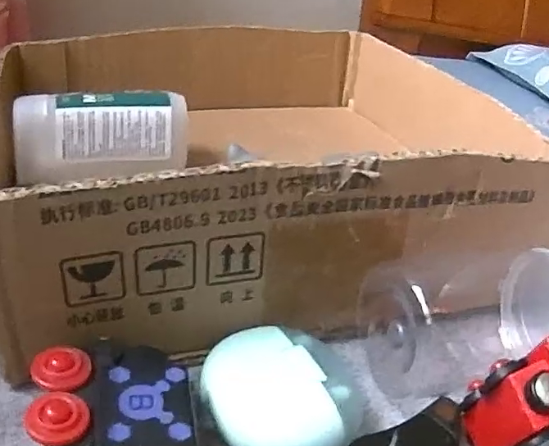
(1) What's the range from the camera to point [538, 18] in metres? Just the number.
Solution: 1.263
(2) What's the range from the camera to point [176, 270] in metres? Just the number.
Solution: 0.199
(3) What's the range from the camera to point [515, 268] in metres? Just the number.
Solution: 0.249
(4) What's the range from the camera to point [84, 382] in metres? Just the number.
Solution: 0.174
